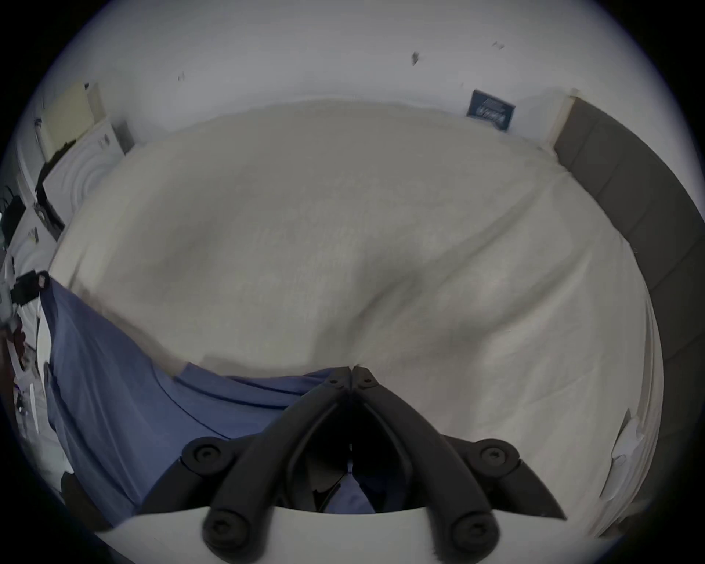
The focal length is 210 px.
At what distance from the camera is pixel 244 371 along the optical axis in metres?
0.126

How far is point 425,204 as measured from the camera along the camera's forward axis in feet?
0.666

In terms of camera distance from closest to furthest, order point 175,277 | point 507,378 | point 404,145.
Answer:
point 507,378 < point 175,277 < point 404,145

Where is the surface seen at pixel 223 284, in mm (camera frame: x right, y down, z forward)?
(-111, 2, 157)

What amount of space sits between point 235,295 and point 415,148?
0.322 metres

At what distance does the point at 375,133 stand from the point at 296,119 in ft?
0.663

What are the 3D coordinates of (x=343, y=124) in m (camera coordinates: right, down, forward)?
(-0.017, -0.306, 0.330)

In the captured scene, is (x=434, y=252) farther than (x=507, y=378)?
Yes

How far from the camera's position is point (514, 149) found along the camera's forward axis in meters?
0.351

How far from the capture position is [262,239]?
18.0 cm

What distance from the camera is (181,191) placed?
0.771 feet

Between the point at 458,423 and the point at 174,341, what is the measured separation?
0.230 m

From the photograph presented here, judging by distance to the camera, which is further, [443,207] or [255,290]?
[443,207]

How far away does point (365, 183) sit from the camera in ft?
0.723

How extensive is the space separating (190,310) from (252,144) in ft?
1.036

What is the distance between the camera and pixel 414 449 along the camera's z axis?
48 mm

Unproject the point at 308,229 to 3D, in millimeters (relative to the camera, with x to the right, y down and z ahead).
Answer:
(-40, -48, 185)

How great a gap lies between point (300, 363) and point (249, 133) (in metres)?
0.460

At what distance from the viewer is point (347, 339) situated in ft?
0.454

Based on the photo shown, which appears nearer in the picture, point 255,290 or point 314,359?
point 314,359

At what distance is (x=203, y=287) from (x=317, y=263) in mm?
107

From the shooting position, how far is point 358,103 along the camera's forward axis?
0.444 meters

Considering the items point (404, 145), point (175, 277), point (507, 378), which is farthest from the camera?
point (404, 145)
